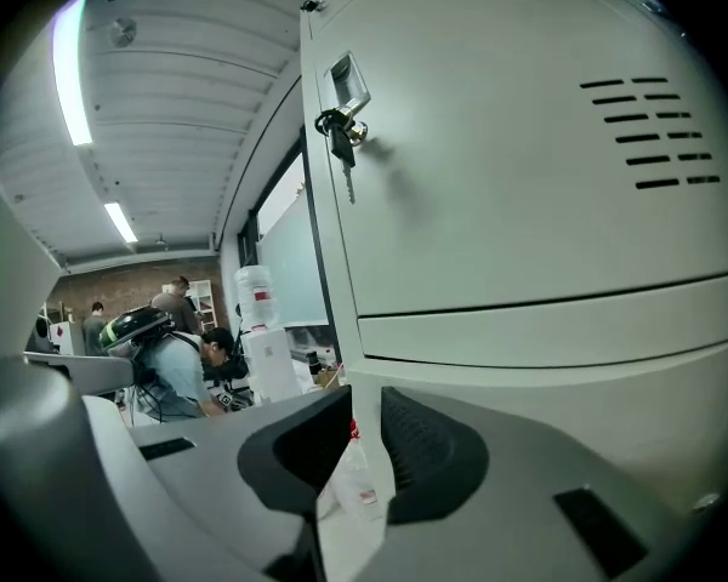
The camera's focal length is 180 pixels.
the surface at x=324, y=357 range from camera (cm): 148
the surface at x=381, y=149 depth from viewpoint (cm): 11
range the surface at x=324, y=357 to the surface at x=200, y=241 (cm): 434
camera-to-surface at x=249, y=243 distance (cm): 304
